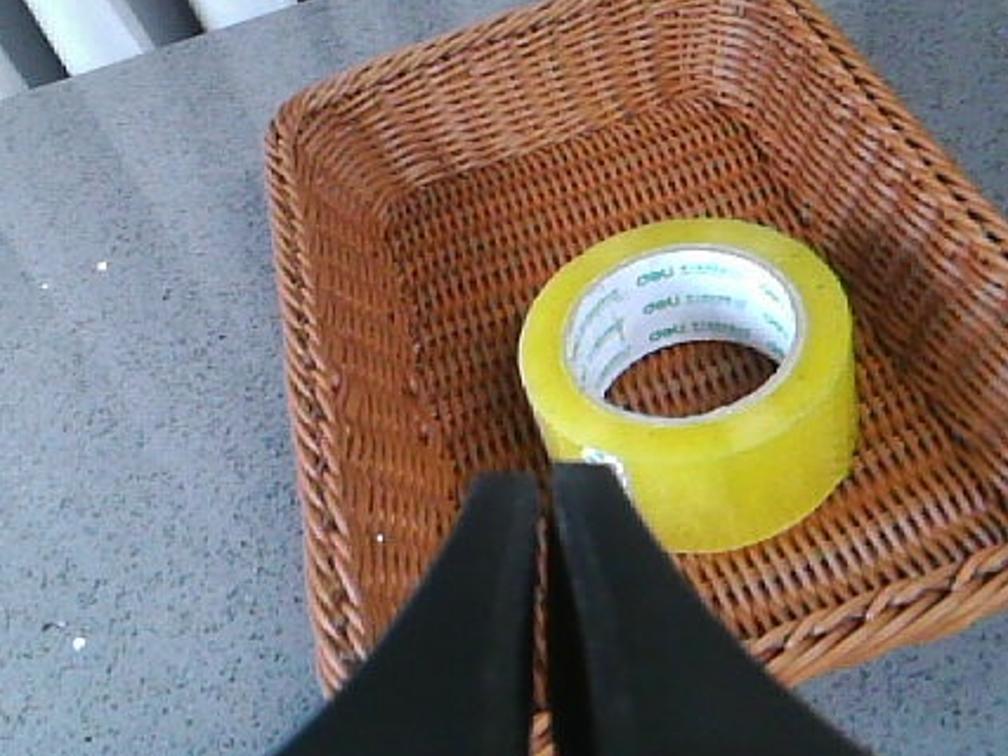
How broad is the tape located at x=721, y=478? (Unit: millimeters) Answer: ~102 mm.
Which is the more faraway one, the brown basket located at x=678, y=88 or the tape located at x=721, y=478? Answer: The brown basket.
I need the actual distance from the brown basket located at x=678, y=88 to the tape located at x=721, y=478, not the on-screen one. (Unit: millimeters) Answer: ~249 mm.
